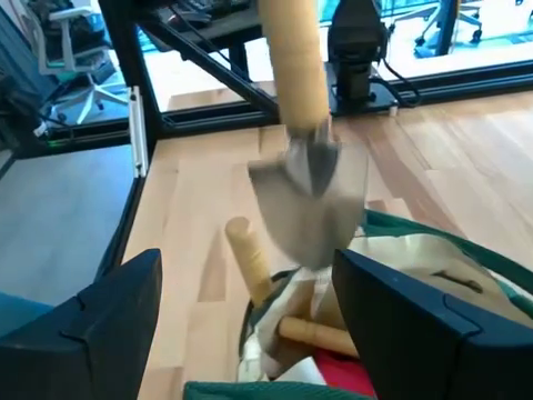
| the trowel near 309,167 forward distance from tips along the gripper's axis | 1.1 inches |
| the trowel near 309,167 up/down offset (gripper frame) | up by 0.8 inches |
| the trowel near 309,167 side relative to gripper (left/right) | right |
